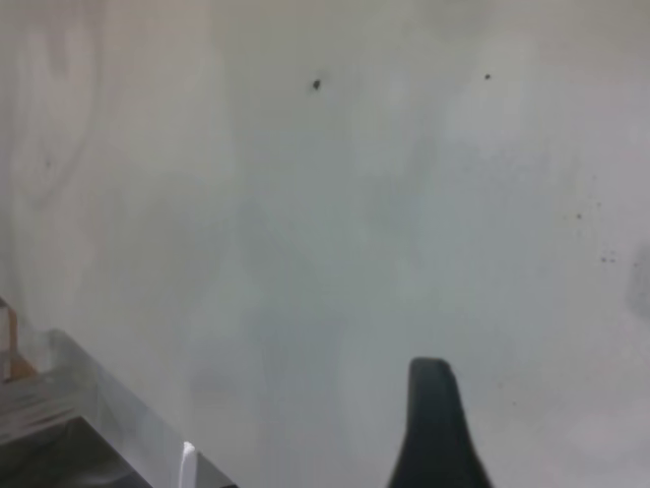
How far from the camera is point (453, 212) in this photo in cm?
24.1

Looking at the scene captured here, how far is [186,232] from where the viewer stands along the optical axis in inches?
14.33

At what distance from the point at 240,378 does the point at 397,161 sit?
0.540 feet

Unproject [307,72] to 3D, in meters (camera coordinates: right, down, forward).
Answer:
(-0.006, -0.080, 0.280)

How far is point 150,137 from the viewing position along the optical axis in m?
0.373

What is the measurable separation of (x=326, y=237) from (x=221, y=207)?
77mm

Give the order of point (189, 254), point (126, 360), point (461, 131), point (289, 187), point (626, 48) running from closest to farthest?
point (626, 48) < point (461, 131) < point (289, 187) < point (189, 254) < point (126, 360)

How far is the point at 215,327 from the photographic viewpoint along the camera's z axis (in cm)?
35.9

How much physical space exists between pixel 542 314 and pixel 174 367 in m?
0.250

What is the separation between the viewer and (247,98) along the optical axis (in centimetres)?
31.0

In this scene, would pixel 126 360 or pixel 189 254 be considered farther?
pixel 126 360

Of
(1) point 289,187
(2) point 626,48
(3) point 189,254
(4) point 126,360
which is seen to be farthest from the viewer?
(4) point 126,360

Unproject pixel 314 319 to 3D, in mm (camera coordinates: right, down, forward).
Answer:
(-3, 35, 302)

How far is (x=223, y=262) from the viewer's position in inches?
13.55

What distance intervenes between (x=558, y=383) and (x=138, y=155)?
0.911ft

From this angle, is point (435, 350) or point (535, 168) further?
point (435, 350)

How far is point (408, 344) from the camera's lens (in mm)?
265

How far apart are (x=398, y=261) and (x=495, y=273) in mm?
44

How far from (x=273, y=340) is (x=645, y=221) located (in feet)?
0.624

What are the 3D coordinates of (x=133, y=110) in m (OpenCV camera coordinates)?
(-0.114, -0.085, 0.382)

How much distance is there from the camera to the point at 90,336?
0.468 m

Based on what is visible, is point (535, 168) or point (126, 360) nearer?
point (535, 168)

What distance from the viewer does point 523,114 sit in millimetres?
216
